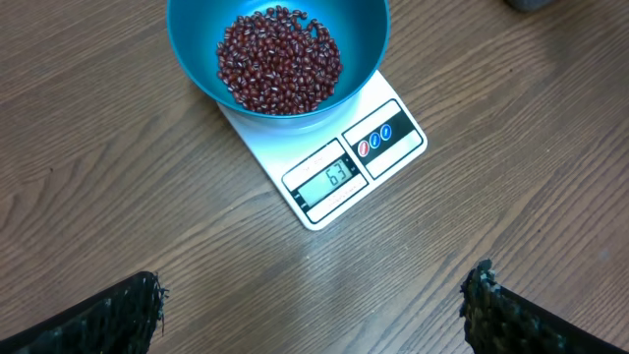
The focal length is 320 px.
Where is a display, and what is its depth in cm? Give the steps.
Position in the image: (324, 183)
Edge pixels: (304, 198), (346, 167)
Size in pixels = sqrt((346 - 304)**2 + (198 - 167)**2) = 52 px
Physical size ~ 5.0 cm
Depth = focal length * physical size / size in pixels = 320 * 5.0 / 52 = 30.8 cm
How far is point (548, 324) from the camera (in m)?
0.066
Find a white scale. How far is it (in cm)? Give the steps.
Position in the image: (328, 153)
Edge pixels: (265, 170), (388, 83)
Size in pixels = sqrt((388 - 265)**2 + (170 - 83)**2) = 151 px
Physical size ~ 15.1 cm
Depth = focal length * physical size / size in pixels = 320 * 15.1 / 151 = 32.0 cm
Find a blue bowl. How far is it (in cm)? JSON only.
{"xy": [357, 21], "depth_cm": 28.3}
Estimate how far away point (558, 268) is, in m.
0.327
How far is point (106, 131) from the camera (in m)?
0.314
